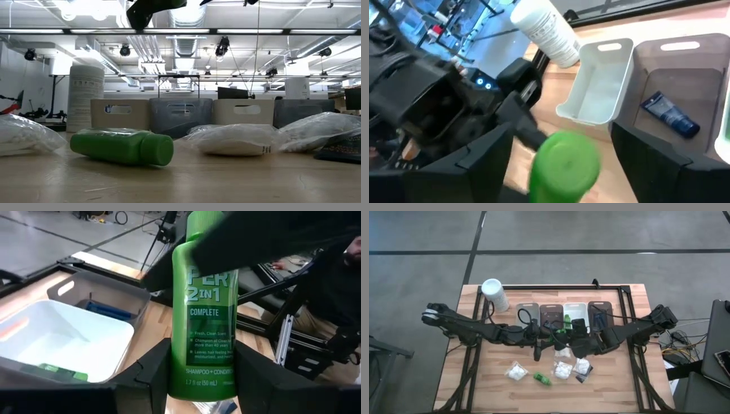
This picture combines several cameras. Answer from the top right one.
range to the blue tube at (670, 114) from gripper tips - 28 centimetres
